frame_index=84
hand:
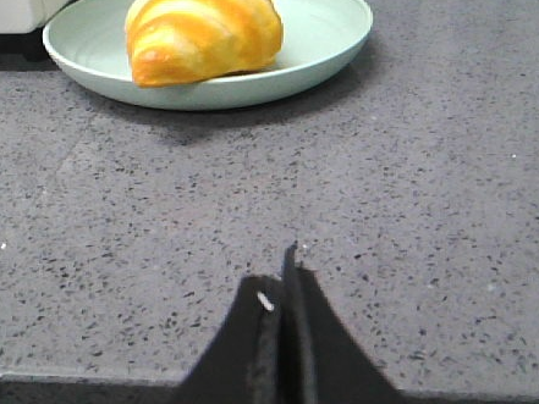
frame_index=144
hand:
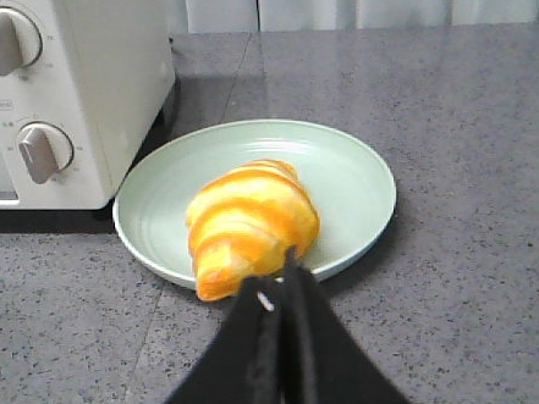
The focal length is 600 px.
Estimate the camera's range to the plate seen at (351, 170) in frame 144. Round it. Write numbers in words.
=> Forty-six centimetres.
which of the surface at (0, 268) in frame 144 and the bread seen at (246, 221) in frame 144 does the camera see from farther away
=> The surface at (0, 268) in frame 144.
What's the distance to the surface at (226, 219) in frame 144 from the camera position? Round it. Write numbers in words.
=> Thirty-four centimetres.
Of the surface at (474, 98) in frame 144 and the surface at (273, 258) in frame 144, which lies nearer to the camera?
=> The surface at (273, 258) in frame 144.
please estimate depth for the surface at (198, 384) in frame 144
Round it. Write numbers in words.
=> Eight centimetres.
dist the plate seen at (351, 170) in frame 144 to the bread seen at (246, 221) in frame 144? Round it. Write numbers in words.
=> Fourteen centimetres.
